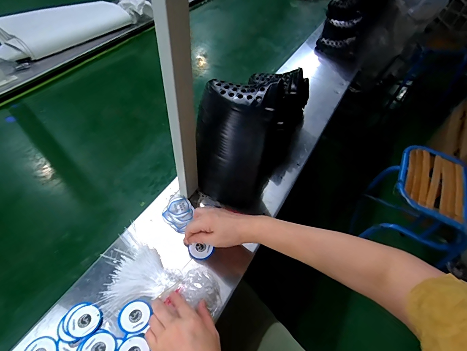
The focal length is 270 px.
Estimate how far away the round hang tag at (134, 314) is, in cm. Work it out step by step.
Opposite edges: (117, 316), (150, 316)
Real size ≈ 5.2 cm
Size in the image = 150 − 117 = 33 px
Distance = focal length × real size ÷ size in the image = 270 × 5.2 ÷ 33 = 42.5 cm
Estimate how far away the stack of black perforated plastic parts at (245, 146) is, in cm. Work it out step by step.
Opposite edges: (252, 75), (252, 205)
Real size ≈ 28.8 cm
Size in the image = 205 − 75 = 130 px
Distance = focal length × real size ÷ size in the image = 270 × 28.8 ÷ 130 = 59.8 cm
